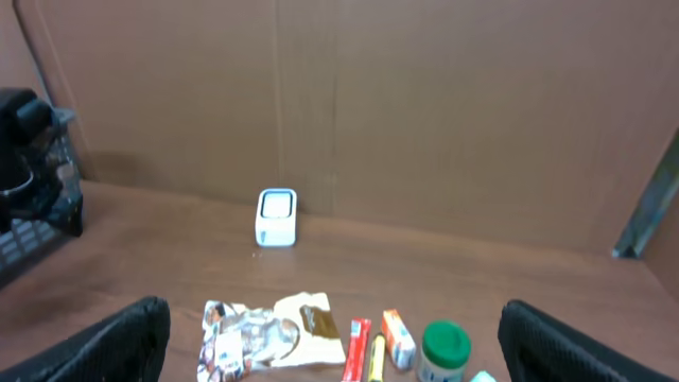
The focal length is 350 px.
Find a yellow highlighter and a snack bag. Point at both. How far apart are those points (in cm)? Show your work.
Yellow highlighter: at (378, 340), depth ≈ 55.8 cm
Snack bag: at (260, 339), depth ≈ 55.4 cm
Offset across the image ≈ 19.1 cm
Depth offset = 55.8 - 55.4 = 0.4 cm
Total distance = sqrt(offset across the image^2 + depth offset^2) = sqrt(19.1^2 + 0.4^2) = 19.1 cm
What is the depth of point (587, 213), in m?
0.745
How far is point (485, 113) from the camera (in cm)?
70.1
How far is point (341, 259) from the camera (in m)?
0.766
